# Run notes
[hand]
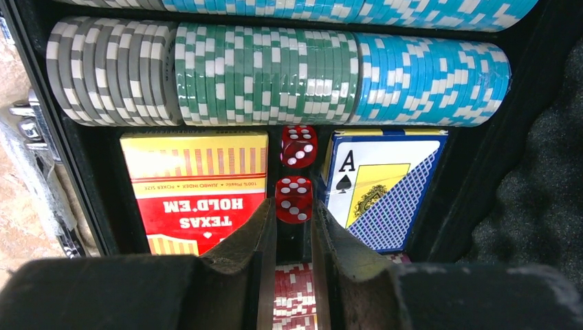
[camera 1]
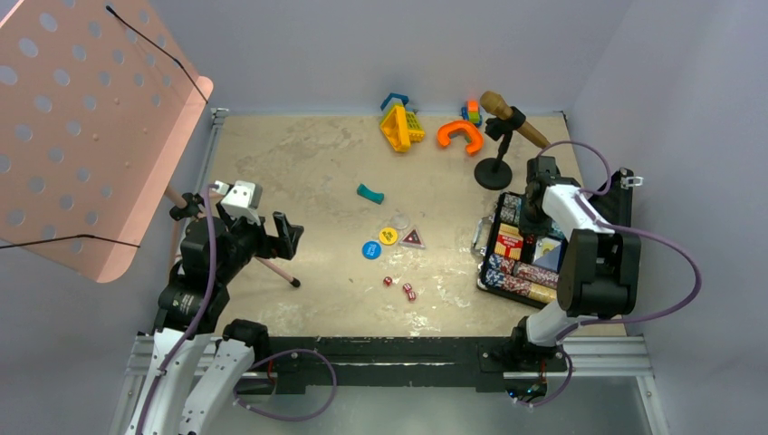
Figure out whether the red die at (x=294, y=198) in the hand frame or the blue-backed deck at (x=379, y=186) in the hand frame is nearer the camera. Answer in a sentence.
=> Between the blue-backed deck at (x=379, y=186) in the hand frame and the red die at (x=294, y=198) in the hand frame, the one that comes first in depth is the red die.
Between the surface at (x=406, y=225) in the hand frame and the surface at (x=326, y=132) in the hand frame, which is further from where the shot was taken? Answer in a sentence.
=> Of the surface at (x=326, y=132) in the hand frame and the surface at (x=406, y=225) in the hand frame, the one farther from the camera is the surface at (x=406, y=225) in the hand frame.
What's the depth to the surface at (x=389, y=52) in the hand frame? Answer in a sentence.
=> The z-distance from the camera to the surface at (x=389, y=52) in the hand frame is 4.6 in.
